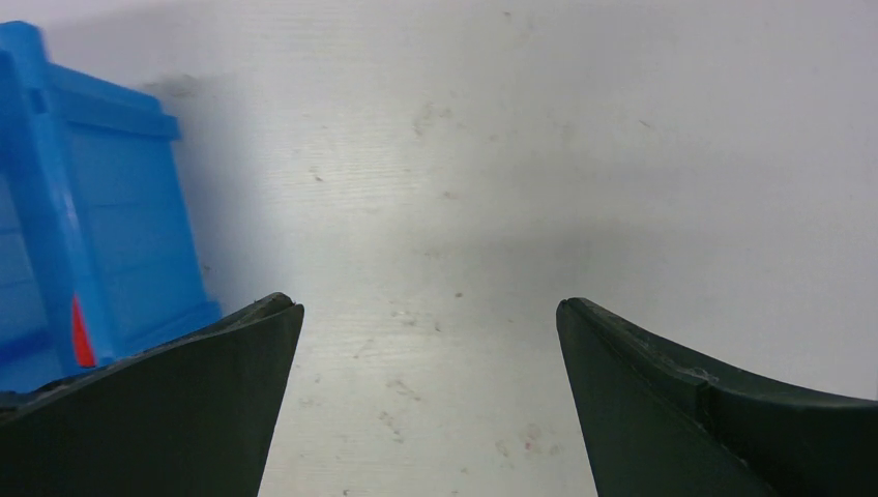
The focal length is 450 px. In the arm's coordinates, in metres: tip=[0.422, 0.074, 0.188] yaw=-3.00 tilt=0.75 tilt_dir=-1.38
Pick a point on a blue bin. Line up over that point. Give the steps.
Blue bin: at (101, 289)
Going straight down, the gripper lands at: (440, 242)
Offset right in the picture: about -0.174 m
Offset up in the picture: about -0.015 m
Picture right, in the arm's axes = (cos(yaw), sin(yaw)) = (cos(-3.00), sin(-3.00)) = (-0.990, -0.141)
Picture up, in the arm's axes = (-sin(yaw), cos(yaw)) = (0.141, -0.990)
Move = offset right * picture right + offset up * picture up = -0.174 * (-0.990, -0.141) + (-0.015) * (0.141, -0.990) = (0.170, 0.039) m
New position = tip + move = (0.422, 0.074) + (0.170, 0.039) = (0.592, 0.113) m
Length of the move = sqrt(0.170^2 + 0.039^2) = 0.174 m
Lined up to begin with (within 0.02 m)? 0.174 >= 0.02, so no
